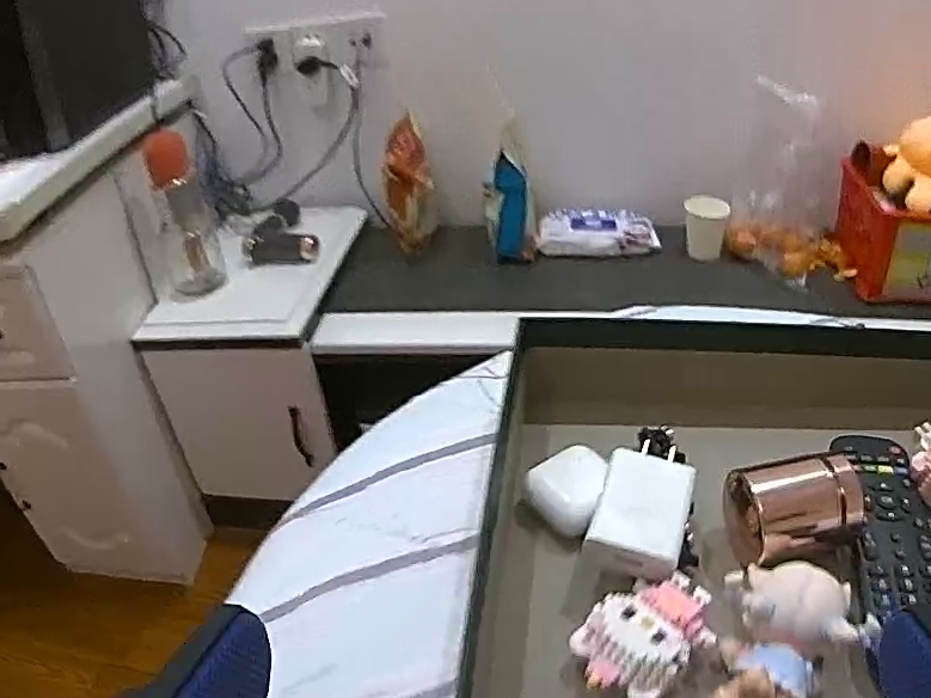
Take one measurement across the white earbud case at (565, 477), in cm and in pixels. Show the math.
True span ~ 4.3 cm
Edges: (545, 524), (581, 444)
Span in the image = sqrt((581 - 545)**2 + (524 - 444)**2) = 88 px
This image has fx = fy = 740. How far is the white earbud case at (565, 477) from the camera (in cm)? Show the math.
Depth = focal length * true span / span in the image = 740 * 4.3 / 88 = 36.2 cm
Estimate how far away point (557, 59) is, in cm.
109.0
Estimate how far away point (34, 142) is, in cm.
81.5
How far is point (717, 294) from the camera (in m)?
1.09
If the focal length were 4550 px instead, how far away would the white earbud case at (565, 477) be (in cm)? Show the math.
Depth = focal length * true span / span in the image = 4550 * 4.3 / 88 = 222.3 cm
